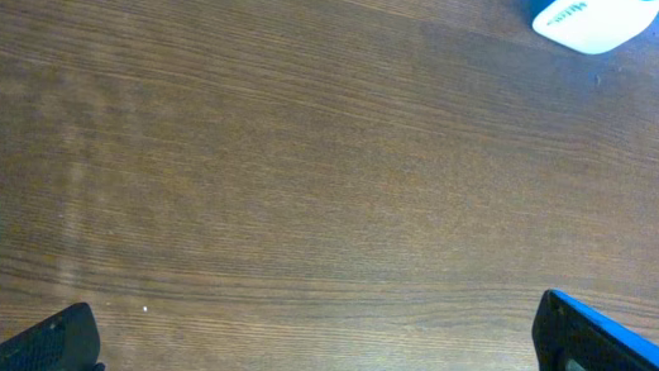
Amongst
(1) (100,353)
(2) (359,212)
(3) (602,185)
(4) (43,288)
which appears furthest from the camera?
(3) (602,185)

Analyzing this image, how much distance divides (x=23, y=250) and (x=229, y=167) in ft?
0.52

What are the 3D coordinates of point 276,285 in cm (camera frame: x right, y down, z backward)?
(-4.3, 8.0, -32.8)

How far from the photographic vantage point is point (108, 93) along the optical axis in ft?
1.00

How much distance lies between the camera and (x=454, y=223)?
379 millimetres

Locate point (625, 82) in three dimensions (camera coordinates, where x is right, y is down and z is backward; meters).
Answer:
(0.317, -0.110, -0.453)

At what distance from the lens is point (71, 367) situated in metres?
0.08

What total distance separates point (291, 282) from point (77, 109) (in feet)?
0.69

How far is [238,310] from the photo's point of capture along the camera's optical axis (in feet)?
1.04

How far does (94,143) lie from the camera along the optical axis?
0.30 meters

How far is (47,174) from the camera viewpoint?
28.8cm

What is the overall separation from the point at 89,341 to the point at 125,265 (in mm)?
237

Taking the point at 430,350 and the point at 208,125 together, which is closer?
the point at 208,125

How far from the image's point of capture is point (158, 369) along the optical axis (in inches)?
11.71

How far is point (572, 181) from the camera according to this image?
1.378 ft

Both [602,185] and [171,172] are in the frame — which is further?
[602,185]

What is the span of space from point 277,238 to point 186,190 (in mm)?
81

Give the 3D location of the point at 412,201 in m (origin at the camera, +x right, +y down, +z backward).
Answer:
(0.073, 0.014, -0.369)

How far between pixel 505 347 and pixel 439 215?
0.13 metres

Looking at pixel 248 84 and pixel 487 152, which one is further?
pixel 487 152

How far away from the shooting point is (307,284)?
0.34 m

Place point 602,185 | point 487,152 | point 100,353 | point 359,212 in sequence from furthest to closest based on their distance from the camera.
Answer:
point 602,185, point 487,152, point 359,212, point 100,353

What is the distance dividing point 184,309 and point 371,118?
22.0 centimetres
